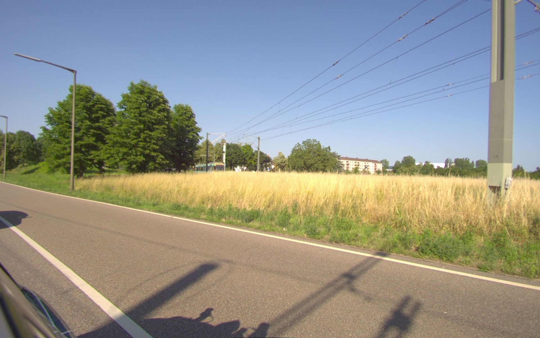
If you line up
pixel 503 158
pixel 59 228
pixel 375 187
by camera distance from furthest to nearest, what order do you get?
pixel 375 187 > pixel 59 228 > pixel 503 158

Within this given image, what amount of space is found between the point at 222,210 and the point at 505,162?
7.71 metres

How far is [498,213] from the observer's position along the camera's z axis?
5.64m

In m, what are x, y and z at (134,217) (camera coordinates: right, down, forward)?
(-4.45, 1.62, 9.51)

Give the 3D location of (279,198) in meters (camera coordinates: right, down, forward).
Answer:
(0.46, 1.01, 9.51)

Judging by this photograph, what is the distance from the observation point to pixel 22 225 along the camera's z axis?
7.88 m

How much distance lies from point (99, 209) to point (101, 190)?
8632mm

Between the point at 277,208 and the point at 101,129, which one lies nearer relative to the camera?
the point at 277,208

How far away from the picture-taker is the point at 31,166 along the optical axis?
259 ft

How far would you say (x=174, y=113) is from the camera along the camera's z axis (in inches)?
1519

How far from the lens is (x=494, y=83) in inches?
272

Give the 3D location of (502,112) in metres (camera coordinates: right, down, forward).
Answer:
(5.65, -1.29, 6.69)

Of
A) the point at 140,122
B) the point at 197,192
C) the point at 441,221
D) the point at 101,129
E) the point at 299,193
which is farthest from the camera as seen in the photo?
the point at 101,129

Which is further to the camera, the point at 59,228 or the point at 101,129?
the point at 101,129

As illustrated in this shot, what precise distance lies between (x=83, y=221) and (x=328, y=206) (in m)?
7.36

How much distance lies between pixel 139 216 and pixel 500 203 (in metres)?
10.3

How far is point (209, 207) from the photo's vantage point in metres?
11.0

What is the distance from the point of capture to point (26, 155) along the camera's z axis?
256ft

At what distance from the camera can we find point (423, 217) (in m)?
6.54

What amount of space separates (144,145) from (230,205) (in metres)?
22.2

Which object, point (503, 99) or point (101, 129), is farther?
point (101, 129)

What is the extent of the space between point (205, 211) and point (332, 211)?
469 centimetres

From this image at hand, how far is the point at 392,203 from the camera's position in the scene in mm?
8293
